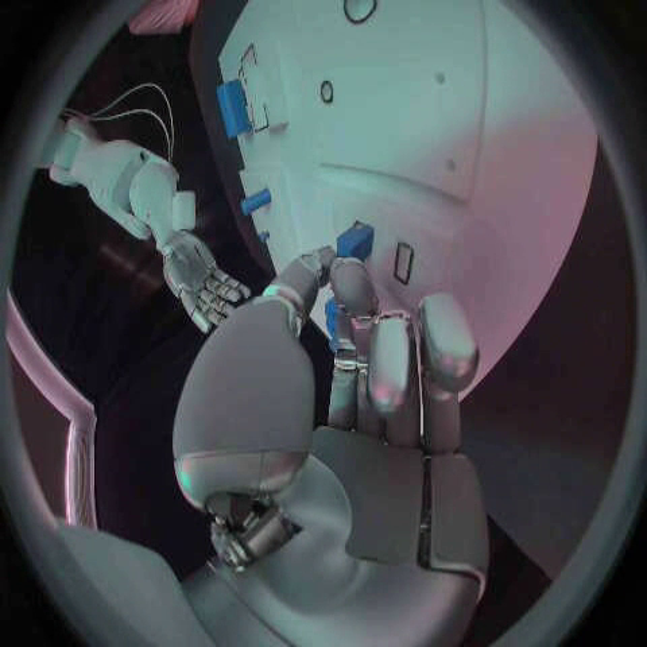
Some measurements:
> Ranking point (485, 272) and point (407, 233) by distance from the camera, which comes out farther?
point (407, 233)
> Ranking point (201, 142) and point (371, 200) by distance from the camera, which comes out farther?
point (201, 142)
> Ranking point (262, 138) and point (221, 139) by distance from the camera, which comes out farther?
point (221, 139)
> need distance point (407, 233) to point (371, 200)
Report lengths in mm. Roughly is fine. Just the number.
30
